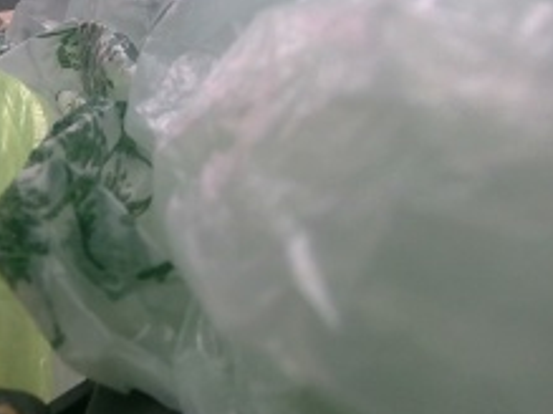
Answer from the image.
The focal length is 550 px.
[request] How far are point (x=117, y=364) and point (x=137, y=316) from each other? Report lengths in inches.
[reply] 0.3 inches
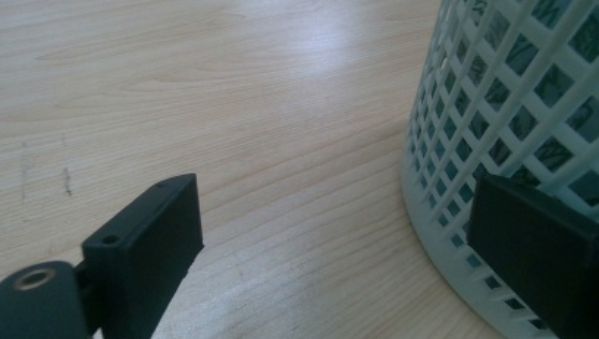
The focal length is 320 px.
[request] How far are point (x=222, y=93) and the bin wall near (x=504, y=104) from each other?
a) 7.1 inches b) 4.5 inches
[reply] a)
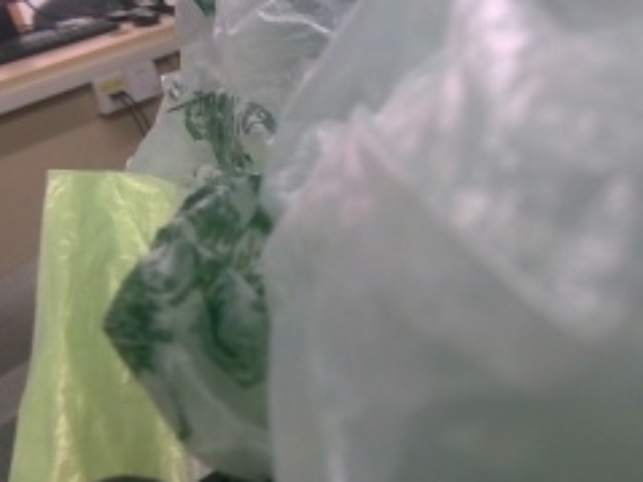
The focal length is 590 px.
[request] How far are point (x=232, y=251) and point (x=127, y=36) from each other?
a) 64.6 inches b) 35.2 inches
[reply] a)
